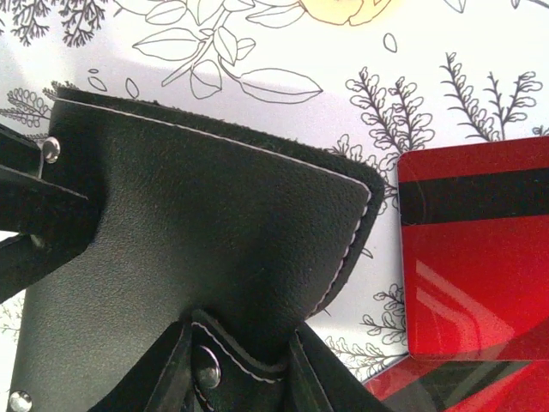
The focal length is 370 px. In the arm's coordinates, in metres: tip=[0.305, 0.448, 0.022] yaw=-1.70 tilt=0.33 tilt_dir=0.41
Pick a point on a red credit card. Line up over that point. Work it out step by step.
Red credit card: pixel (497, 199)
Where the gripper would land: (243, 340)
Error right in the picture ≈ 0.060 m
Error up in the picture ≈ 0.037 m
Picture right, in the arm's axes = (cos(yaw), sin(yaw)) = (cos(-1.70), sin(-1.70)) = (-0.129, -0.992)
Picture up, in the arm's axes = (-sin(yaw), cos(yaw)) = (0.992, -0.129)
Move = error right * picture right + error up * picture up = 0.060 * (-0.129, -0.992) + 0.037 * (0.992, -0.129) = (0.029, -0.064) m
Goal = tip + move = (0.305, 0.448) + (0.029, -0.064) = (0.334, 0.384) m
Length of the move = sqrt(0.029^2 + (-0.064)^2) = 0.070 m
Already lined up (within 0.02 m)? 0.070 >= 0.02, so no
